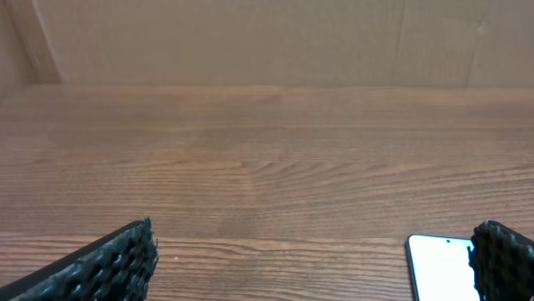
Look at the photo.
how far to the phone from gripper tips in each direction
Move the gripper 116 mm right, 151 mm down and 111 mm forward.
